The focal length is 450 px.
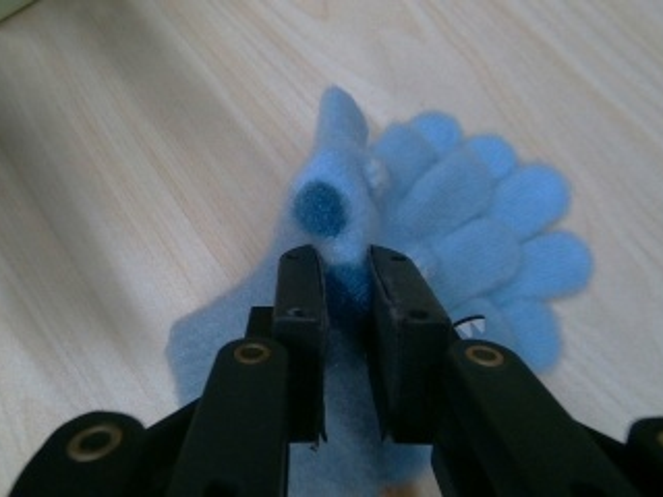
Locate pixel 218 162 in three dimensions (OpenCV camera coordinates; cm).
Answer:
(-4.2, -3.2, 16.3)

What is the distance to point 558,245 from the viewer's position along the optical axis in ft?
0.481

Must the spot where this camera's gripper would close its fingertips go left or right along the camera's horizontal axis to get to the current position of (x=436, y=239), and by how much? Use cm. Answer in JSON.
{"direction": "right", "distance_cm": 2.8}

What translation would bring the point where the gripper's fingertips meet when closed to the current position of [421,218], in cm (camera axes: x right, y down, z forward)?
(2.4, -1.4, 0.9)

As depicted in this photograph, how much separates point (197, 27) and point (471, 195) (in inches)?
5.03

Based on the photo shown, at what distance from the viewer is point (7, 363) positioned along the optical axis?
14.7 centimetres

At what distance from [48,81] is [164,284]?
10.1 cm

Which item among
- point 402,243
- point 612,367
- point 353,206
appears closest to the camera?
point 353,206

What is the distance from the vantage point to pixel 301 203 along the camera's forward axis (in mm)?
90

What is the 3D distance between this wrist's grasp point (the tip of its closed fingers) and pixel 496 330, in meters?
0.048

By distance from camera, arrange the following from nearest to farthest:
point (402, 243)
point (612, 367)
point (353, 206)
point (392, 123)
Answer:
1. point (353, 206)
2. point (402, 243)
3. point (612, 367)
4. point (392, 123)

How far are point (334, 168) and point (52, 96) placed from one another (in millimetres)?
147

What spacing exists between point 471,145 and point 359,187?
8.3cm

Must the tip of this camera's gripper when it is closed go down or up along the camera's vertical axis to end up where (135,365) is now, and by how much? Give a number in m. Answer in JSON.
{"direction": "down", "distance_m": 0.033}

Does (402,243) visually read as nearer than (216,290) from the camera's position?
Yes

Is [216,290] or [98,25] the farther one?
[98,25]

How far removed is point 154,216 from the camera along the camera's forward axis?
15.9 centimetres

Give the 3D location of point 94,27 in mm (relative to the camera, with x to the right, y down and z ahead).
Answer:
(-99, -92, 179)

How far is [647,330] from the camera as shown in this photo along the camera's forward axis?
14.6 centimetres

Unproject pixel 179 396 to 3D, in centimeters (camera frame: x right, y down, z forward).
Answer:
(-4.6, 4.5, 13.3)

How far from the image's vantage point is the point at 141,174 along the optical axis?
163 millimetres

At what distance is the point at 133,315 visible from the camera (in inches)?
5.91

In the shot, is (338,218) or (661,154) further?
(661,154)

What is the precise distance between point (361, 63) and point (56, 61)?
12.4 centimetres

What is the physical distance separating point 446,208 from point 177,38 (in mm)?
129

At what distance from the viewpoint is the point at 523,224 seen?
14.3 cm

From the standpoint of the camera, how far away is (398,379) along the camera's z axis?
0.237 ft
